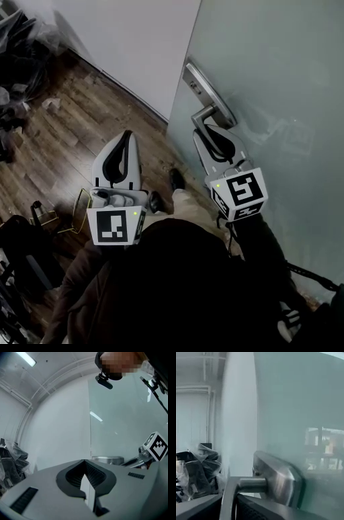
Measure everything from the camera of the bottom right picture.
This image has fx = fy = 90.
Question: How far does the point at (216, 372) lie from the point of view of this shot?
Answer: 2.76 m

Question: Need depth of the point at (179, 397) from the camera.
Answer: 2.39 m

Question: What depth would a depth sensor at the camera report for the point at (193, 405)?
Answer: 2.63 m

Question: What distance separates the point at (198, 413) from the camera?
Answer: 2.69 m

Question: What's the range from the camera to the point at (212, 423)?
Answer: 2.79 m

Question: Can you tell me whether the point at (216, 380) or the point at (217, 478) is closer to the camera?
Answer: the point at (217, 478)

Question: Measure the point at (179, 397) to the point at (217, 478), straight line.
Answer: 3.21 m

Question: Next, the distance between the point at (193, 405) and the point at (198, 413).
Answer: 0.36 m

